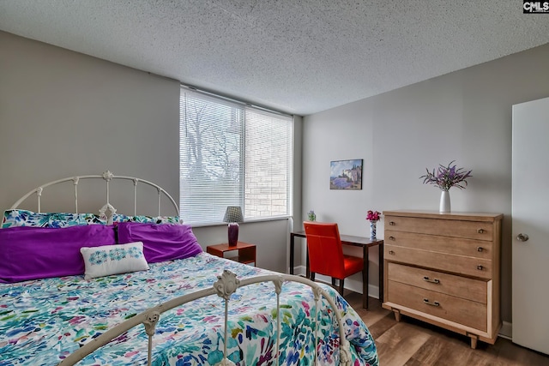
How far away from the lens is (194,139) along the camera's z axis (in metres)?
3.17

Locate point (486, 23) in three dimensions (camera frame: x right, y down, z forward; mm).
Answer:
(1473, -1107, 1938)

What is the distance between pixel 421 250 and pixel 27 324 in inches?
106

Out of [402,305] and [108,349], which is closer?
[108,349]

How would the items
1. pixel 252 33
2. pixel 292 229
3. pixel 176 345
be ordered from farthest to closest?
pixel 292 229, pixel 252 33, pixel 176 345

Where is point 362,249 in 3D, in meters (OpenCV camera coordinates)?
(1.08, 0.81, 3.42)

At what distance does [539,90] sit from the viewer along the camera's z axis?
7.54 ft

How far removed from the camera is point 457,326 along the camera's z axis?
229 cm

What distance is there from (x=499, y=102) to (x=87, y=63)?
11.9 feet

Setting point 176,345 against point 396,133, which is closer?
point 176,345

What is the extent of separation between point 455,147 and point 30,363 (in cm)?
330

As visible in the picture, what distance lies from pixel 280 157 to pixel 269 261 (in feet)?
4.92

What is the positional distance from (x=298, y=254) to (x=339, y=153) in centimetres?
162

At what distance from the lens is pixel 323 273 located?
10.2 feet

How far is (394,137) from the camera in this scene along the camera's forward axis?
3.23 metres

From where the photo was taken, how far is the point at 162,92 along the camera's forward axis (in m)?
2.87

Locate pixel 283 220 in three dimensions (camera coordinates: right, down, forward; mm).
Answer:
(132, 553, 4094)

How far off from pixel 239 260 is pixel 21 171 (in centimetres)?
210

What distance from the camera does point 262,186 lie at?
387 centimetres

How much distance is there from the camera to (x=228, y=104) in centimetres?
348

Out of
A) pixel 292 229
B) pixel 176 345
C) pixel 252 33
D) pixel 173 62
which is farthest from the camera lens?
pixel 292 229

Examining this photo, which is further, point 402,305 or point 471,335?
point 402,305

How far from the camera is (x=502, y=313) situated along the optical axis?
2426 millimetres
